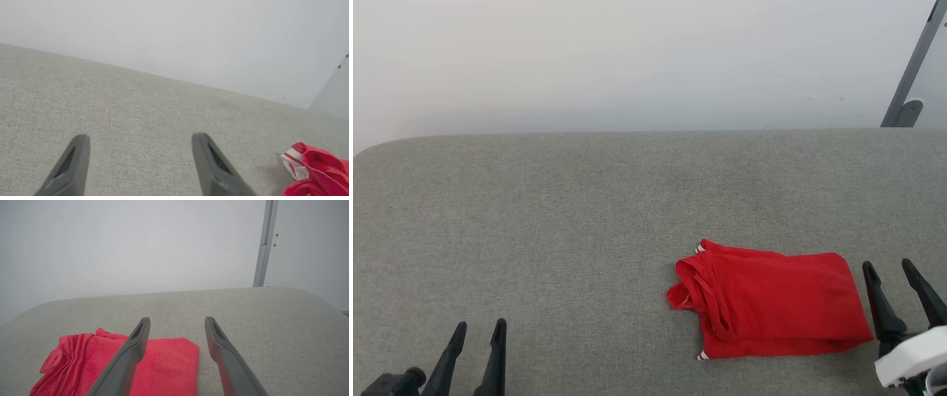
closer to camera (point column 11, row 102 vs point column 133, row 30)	point column 11, row 102
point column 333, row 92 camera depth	89 centimetres
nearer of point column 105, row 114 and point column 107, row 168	point column 107, row 168
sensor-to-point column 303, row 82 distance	82 centimetres
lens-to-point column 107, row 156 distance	26 centimetres
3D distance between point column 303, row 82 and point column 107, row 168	74 centimetres
